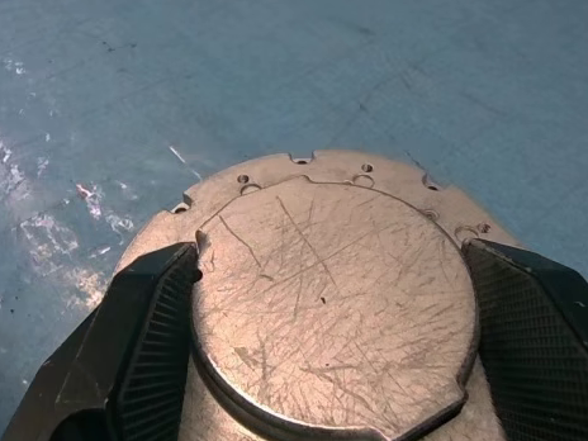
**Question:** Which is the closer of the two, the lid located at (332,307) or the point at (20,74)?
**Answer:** the lid located at (332,307)

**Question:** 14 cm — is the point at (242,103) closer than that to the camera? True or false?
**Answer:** false

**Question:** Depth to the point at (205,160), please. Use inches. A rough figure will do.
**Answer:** about 7 in

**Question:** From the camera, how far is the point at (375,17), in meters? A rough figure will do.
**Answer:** about 0.24 m

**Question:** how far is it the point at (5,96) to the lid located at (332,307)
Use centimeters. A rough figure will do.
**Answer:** about 18 cm

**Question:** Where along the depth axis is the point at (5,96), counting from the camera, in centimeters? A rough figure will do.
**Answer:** about 20 cm

